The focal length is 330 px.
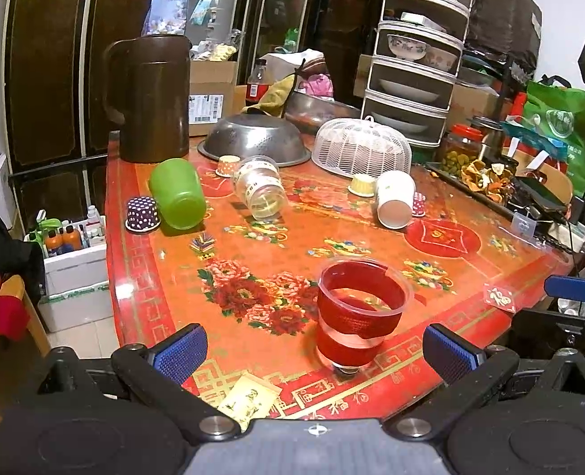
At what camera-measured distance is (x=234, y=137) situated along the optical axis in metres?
0.65

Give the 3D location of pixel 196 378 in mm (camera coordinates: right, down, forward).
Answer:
(-76, 109, 236)

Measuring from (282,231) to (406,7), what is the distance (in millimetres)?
655

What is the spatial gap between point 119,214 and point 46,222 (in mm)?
845

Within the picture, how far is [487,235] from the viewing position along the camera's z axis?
524 millimetres

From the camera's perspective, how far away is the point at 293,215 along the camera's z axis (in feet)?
1.59

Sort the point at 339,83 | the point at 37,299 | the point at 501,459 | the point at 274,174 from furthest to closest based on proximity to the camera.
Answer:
the point at 339,83 → the point at 37,299 → the point at 274,174 → the point at 501,459

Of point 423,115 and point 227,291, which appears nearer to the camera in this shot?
point 227,291

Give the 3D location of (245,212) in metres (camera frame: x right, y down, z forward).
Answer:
(-0.068, -0.036, 0.477)

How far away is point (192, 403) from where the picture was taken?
0.220ft

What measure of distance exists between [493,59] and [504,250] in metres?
0.90

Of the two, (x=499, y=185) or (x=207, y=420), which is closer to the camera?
(x=207, y=420)

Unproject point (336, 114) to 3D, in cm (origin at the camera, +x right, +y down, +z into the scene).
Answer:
(12.2, -34.8, 89.5)

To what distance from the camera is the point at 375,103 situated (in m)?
0.81

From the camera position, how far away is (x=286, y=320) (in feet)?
1.00

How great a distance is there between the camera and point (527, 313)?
0.461 feet

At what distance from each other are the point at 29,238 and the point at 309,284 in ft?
3.82

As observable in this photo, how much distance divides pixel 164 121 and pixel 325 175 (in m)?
0.34

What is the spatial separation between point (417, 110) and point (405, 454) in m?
0.82

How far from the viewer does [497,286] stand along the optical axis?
39.4cm

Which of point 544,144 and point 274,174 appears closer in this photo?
point 274,174

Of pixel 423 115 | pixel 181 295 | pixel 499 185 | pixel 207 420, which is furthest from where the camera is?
pixel 423 115

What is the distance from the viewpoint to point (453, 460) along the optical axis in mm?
44
